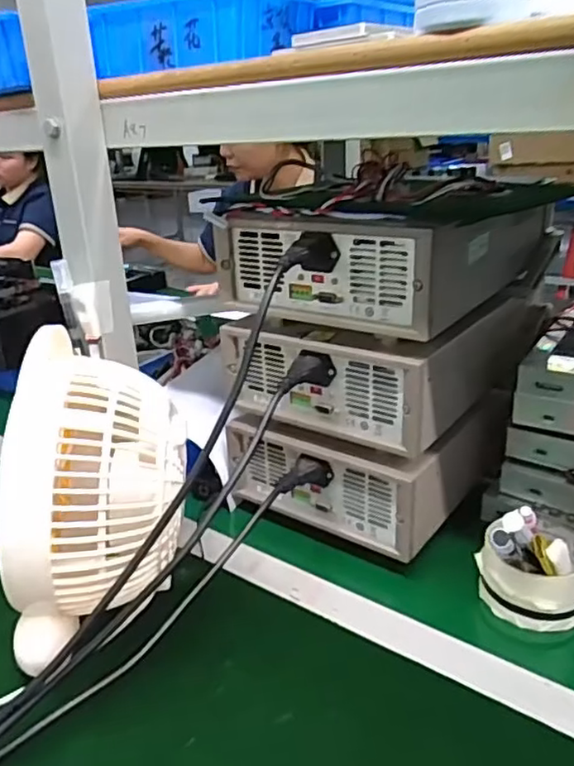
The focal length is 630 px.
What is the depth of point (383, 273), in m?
0.601
